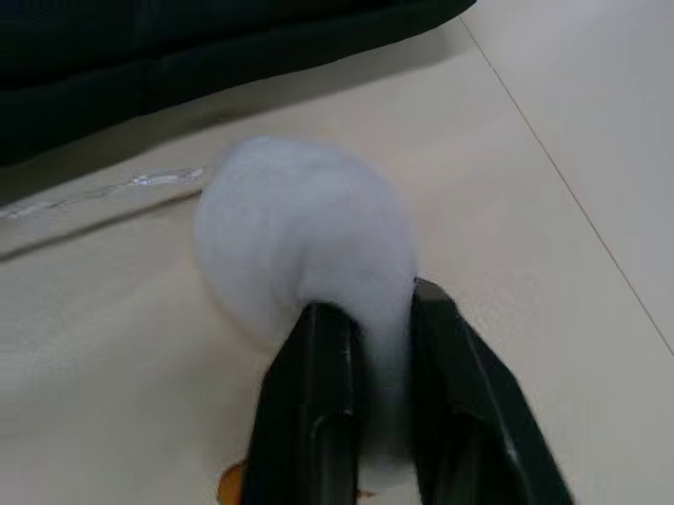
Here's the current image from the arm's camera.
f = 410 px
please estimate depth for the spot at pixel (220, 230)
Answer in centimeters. 9.5 cm.
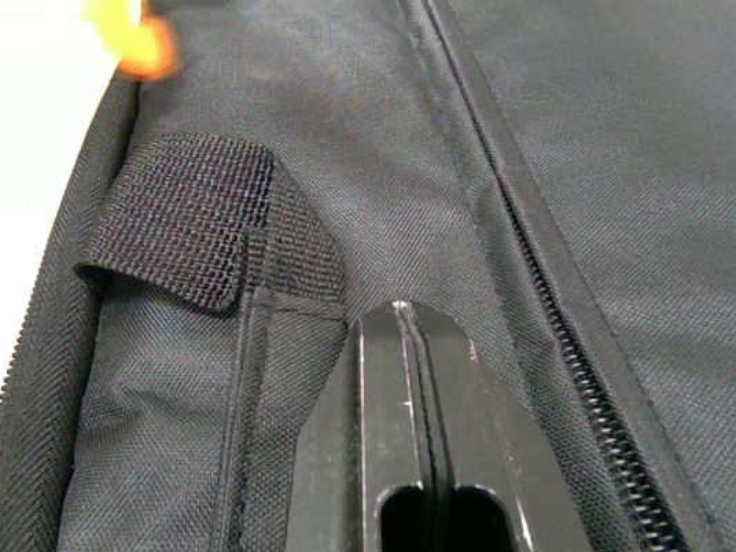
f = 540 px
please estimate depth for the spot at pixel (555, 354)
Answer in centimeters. 9.6 cm.
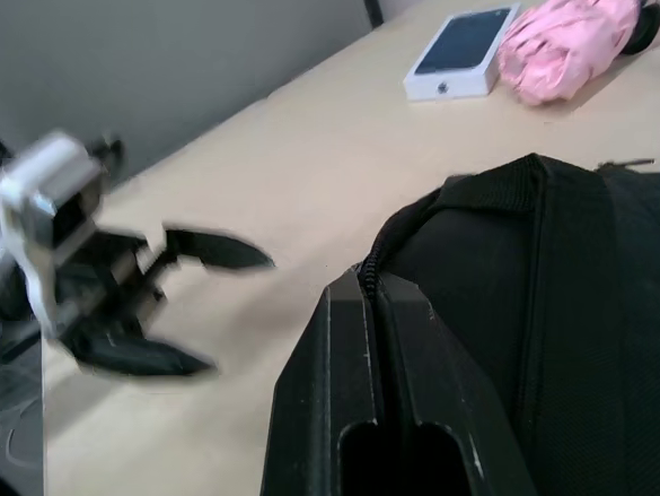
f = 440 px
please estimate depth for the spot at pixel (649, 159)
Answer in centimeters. 30.3 cm.
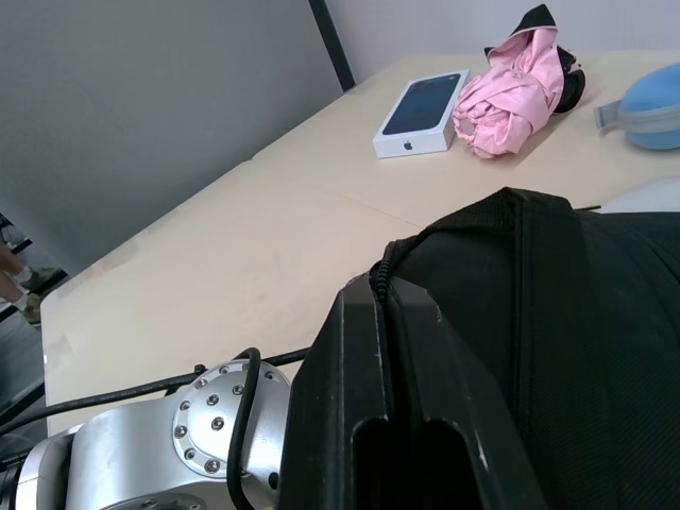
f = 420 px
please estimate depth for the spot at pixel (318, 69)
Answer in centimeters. 84.0 cm.
